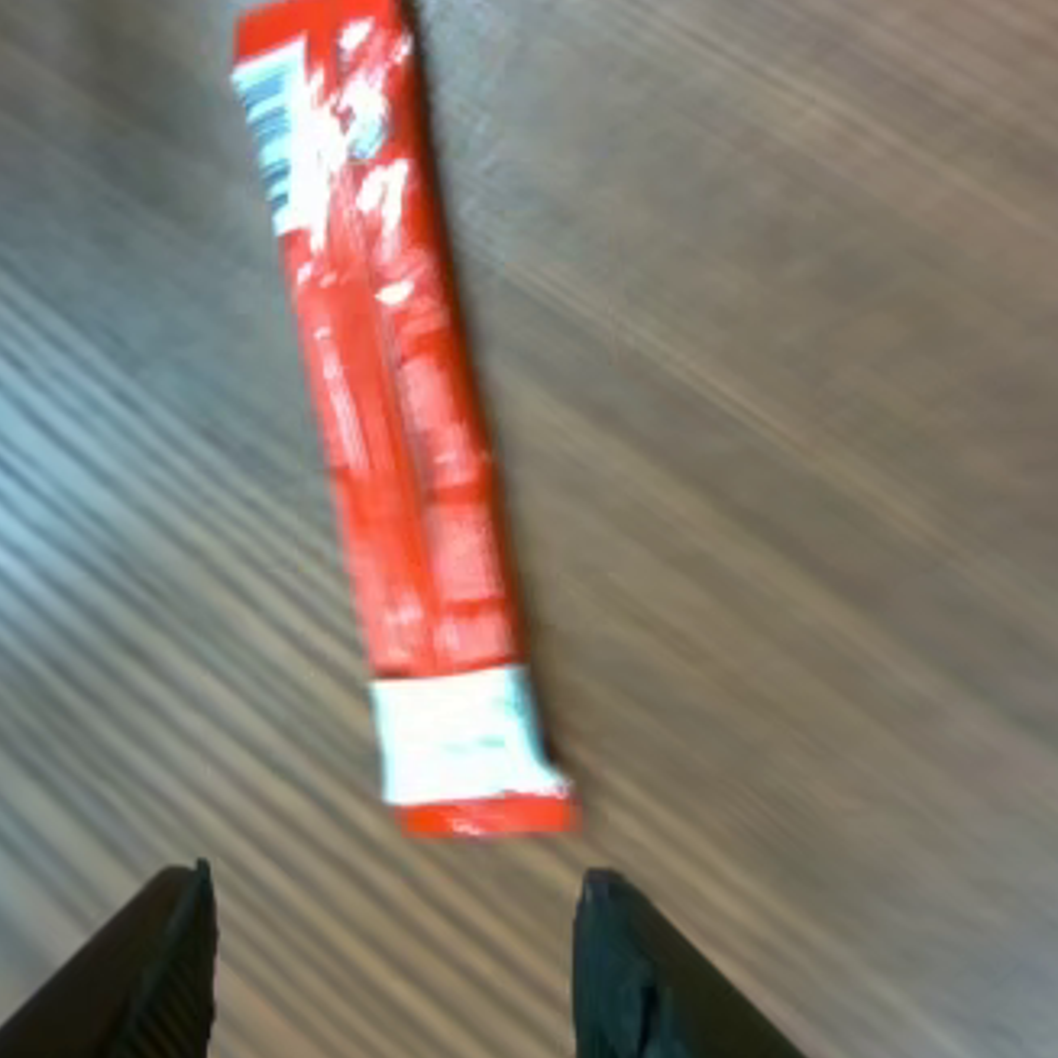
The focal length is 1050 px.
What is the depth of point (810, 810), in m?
0.18
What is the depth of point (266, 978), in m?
0.23
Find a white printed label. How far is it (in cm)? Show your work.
Position in the image: (461, 755)
Edge pixels: (383, 747), (535, 730)
Apparent size = √((535 − 383)² + (747 − 730)²) = 153 px
Actual size ≈ 2.9 cm
Distance = focal length × actual size / apparent size = 1050 × 2.9 / 153 = 19.9 cm
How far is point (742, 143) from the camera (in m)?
0.17
